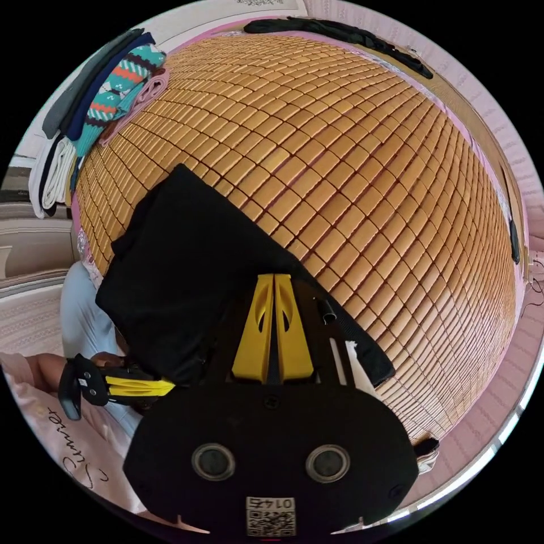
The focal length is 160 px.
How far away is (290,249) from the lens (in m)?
0.150

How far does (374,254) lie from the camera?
0.475 ft

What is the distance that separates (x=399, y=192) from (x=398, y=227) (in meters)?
0.043

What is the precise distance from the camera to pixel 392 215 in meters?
0.136

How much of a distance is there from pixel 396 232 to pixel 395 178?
0.066 m

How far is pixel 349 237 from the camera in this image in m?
0.145

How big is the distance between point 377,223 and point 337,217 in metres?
0.046

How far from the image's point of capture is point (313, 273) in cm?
15.1

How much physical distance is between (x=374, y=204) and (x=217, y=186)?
0.552ft

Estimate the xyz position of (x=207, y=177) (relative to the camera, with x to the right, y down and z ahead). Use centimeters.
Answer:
(-7.3, -11.0, 14.8)

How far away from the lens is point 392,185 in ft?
0.429

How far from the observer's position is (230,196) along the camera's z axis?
0.486 ft

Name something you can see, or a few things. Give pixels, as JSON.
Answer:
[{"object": "dark garment", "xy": [340, 37]}]

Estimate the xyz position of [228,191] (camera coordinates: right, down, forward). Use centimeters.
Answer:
(-4.6, -8.9, 14.8)

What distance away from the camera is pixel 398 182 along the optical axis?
128 millimetres
